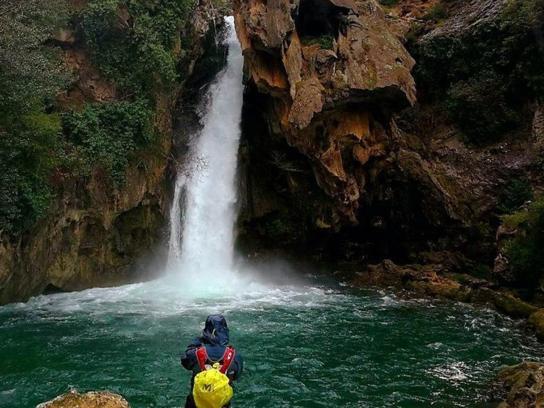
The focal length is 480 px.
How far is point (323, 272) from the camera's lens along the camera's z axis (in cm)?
2428

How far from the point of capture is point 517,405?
28.9 ft

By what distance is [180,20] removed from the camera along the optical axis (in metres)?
19.5

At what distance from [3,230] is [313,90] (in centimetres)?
1221

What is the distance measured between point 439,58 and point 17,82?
785 inches

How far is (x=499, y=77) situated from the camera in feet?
77.7

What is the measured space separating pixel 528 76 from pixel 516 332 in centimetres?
1322

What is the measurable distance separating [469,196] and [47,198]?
1811 cm

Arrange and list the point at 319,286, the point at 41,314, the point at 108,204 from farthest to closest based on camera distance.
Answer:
1. the point at 319,286
2. the point at 108,204
3. the point at 41,314

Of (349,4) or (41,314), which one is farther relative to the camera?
(349,4)

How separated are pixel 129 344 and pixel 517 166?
1872 cm

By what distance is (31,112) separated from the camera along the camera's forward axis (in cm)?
1365

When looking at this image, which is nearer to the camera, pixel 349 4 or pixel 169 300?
pixel 169 300

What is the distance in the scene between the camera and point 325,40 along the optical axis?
837 inches

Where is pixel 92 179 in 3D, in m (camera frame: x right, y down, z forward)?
(-6.45, -0.87, 16.69)

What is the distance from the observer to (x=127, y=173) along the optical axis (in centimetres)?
1790

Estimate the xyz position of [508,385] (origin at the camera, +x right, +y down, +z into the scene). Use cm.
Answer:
(476, 368, 1001)

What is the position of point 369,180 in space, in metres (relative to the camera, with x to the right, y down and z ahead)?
(4.54, -1.11, 22.73)

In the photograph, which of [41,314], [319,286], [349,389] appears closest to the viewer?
[349,389]

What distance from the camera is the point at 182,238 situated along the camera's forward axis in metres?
20.9

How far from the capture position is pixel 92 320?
13.8 m

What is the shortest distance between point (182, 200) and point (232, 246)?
3.27 metres

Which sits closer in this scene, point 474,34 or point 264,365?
point 264,365
